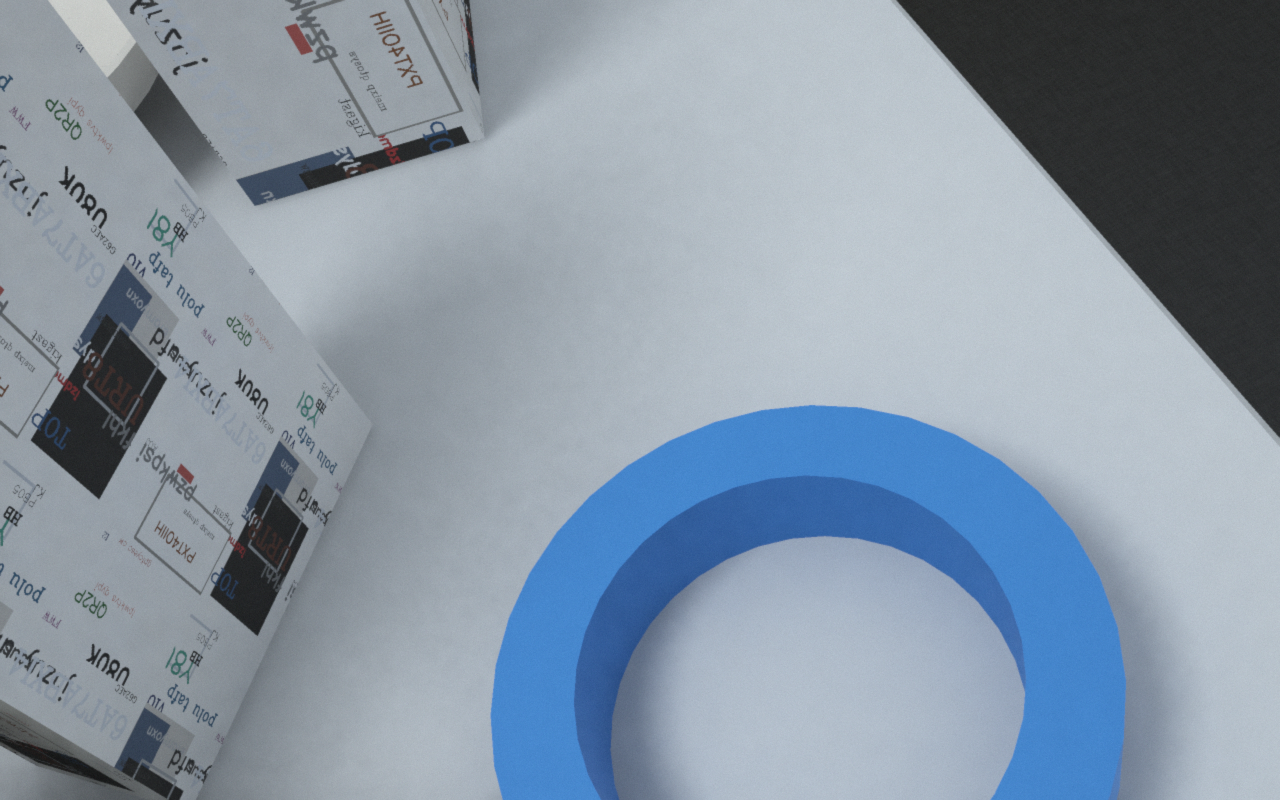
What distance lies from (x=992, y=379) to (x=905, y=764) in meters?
0.082

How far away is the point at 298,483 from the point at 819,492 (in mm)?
110

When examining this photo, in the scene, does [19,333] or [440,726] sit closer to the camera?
[19,333]

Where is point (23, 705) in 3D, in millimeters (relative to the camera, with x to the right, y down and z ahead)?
(-102, 50, 233)

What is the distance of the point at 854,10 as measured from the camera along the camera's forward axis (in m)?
0.353

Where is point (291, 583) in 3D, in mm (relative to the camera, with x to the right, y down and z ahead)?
(-74, 39, 298)

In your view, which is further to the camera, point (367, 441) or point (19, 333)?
point (367, 441)

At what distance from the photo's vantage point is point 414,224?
0.351 meters

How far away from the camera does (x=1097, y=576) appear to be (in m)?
0.232

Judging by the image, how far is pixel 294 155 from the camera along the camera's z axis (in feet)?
1.168

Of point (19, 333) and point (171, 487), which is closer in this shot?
point (19, 333)

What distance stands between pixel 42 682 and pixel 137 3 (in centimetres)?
15.7

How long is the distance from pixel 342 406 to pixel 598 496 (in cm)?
7.2

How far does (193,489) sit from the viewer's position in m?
0.265

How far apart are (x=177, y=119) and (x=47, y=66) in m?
0.184

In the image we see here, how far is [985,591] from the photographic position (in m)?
0.250

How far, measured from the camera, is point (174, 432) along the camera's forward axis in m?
0.257

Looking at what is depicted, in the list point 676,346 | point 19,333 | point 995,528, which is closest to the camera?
point 19,333

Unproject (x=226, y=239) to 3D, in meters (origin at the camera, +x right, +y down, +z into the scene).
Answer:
(-0.077, -0.030, 0.264)

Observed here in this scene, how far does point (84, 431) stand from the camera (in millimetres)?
237

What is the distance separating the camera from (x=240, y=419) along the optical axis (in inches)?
10.81

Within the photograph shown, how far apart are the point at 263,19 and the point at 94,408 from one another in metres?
0.122

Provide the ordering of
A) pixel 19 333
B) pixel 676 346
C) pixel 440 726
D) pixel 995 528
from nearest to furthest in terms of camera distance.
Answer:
pixel 19 333
pixel 995 528
pixel 440 726
pixel 676 346
